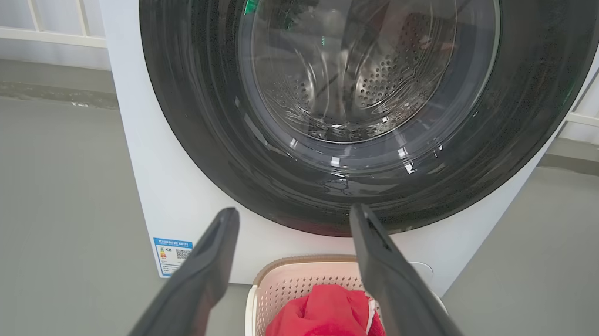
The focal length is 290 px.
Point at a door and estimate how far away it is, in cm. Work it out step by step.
Location: (192, 106)
Edges: (156, 98), (575, 98)
Size in the image = 575 - 156 = 419 px
Physical size ≈ 45.4 cm
Depth = focal length · physical size / size in the image = 290 · 45.4 / 419 = 31.4 cm
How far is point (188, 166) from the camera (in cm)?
38.9
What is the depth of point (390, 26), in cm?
31.9
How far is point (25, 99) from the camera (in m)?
0.962
